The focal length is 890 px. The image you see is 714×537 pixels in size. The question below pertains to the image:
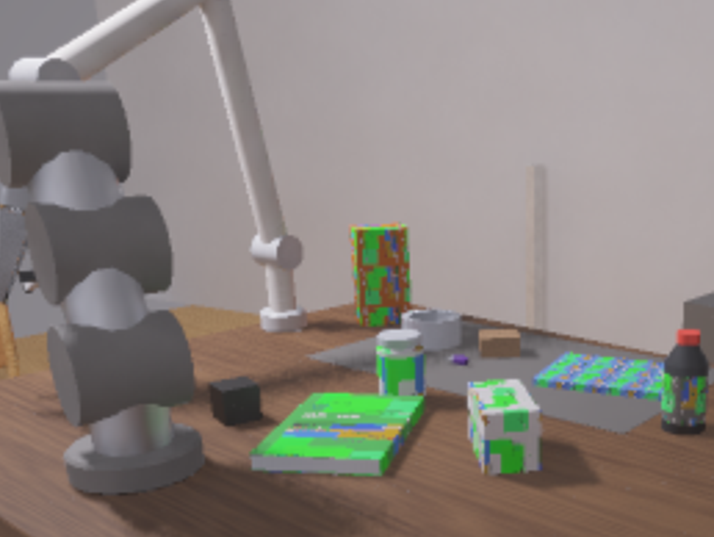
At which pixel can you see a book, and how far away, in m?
[604,375], 1.297 m

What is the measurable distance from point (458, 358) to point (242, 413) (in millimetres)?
373

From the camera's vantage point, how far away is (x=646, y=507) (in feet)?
2.873

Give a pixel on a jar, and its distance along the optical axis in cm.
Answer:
(399,363), 124.3 cm

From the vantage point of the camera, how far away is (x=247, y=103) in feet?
5.293

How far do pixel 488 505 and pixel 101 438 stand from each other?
433 mm

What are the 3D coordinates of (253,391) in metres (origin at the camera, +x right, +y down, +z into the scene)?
(-0.132, 0.167, 1.224)

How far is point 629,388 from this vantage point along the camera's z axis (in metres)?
1.226

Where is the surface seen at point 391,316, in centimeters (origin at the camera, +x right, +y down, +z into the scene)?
(6.9, 9.5, 171.7)

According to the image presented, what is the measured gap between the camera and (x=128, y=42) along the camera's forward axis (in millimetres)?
1468

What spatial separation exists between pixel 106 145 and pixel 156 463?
1.142 feet

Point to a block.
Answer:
[236,399]

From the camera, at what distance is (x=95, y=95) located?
108.8 cm

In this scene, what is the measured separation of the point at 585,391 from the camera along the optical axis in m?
1.259

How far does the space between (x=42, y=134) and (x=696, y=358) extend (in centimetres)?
76.5

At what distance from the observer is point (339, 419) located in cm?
115.4

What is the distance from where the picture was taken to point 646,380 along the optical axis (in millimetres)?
1259
